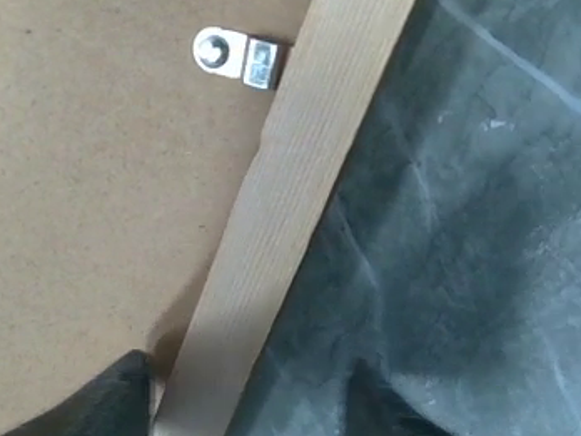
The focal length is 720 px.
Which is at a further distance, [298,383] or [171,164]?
[298,383]

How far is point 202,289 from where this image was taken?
14.0 cm

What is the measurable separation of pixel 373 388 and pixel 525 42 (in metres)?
0.065

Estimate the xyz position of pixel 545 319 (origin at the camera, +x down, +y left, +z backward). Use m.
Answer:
(0.020, -0.050, -0.142)

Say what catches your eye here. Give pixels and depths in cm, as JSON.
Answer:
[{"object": "metal clip", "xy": [236, 54], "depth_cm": 12.7}]

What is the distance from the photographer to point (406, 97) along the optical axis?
0.135m

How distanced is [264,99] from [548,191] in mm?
55

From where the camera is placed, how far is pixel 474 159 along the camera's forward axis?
136mm

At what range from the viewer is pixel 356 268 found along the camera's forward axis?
14.7 cm

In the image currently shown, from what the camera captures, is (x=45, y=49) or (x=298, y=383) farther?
(x=298, y=383)

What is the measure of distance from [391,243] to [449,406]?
3.9 centimetres

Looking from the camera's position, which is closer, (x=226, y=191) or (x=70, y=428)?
(x=70, y=428)

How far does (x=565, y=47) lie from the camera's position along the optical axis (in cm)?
12.7

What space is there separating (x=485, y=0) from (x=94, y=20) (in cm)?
6.8

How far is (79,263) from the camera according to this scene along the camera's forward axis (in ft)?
0.484

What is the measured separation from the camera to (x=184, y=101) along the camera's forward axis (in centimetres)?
13.2

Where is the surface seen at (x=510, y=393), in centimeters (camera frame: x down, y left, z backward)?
(3.7, -4.6, -14.8)

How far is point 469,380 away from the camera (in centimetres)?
14.9
